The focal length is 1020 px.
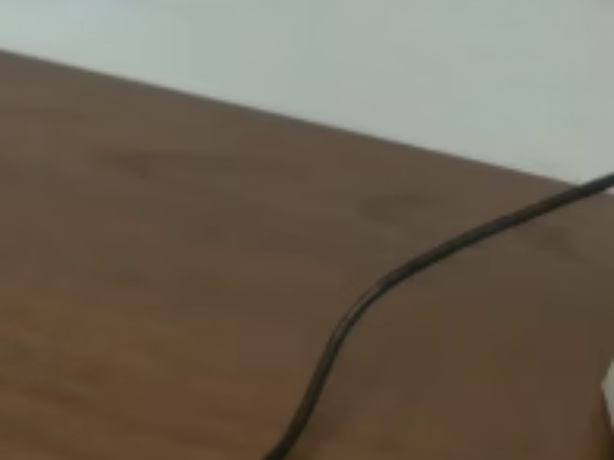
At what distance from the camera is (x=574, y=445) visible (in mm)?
391

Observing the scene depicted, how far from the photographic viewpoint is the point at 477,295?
477 millimetres

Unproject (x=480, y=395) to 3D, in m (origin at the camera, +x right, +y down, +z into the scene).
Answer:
(0.071, 0.068, 0.410)

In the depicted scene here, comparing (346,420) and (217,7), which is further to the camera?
(217,7)

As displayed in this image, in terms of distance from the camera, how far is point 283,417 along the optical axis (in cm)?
37.8

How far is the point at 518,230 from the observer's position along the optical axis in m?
0.544

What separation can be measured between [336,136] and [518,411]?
25.3cm

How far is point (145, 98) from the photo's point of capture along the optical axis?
0.610 m

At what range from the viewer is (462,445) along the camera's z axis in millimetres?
380

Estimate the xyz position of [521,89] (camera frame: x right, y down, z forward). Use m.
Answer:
(0.126, -0.082, 0.599)

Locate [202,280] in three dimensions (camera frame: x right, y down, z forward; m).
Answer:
(-0.046, 0.023, 0.450)

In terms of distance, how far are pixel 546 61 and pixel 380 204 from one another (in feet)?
0.454

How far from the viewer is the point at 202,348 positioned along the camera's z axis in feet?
1.337

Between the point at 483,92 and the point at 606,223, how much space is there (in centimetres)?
10.6

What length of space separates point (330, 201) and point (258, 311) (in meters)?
0.116

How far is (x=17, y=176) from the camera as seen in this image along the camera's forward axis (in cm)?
50.5

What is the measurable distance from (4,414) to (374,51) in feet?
1.083

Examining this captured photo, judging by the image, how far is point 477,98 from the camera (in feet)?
1.983

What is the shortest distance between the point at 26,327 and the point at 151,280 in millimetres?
62
